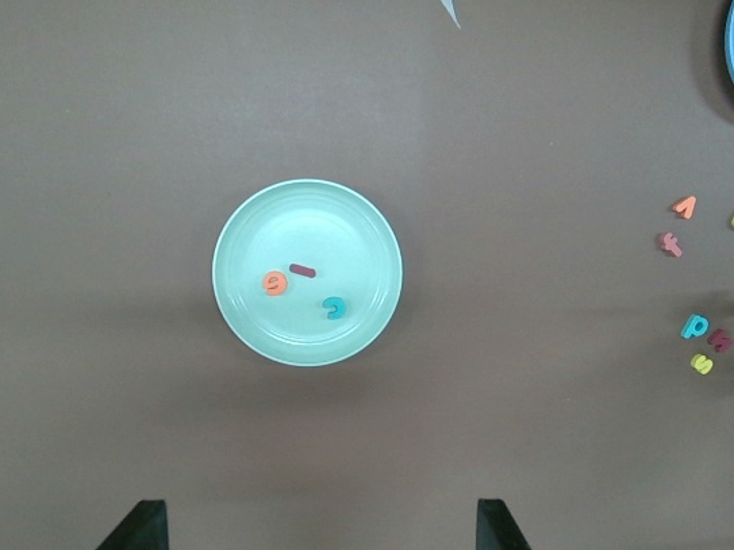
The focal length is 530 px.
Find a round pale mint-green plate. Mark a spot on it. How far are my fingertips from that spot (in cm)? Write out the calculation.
Where the fingertips would meet: at (324, 510), depth ≈ 16.4 cm
Round pale mint-green plate: at (321, 226), depth ≈ 55.7 cm
Forward = object depth - fingertip depth = 55.7 - 16.4 = 39.3 cm
Right of the fingertips ≈ -2.8 cm
Down from the fingertips ≈ -15.4 cm
Total distance = sqrt(forward^2 + right^2 + down^2) = sqrt(39.3^2 + (-2.8)^2 + (-15.4)^2) = 42.3 cm
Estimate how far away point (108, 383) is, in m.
0.571
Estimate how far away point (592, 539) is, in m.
0.703
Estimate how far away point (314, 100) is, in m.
0.534
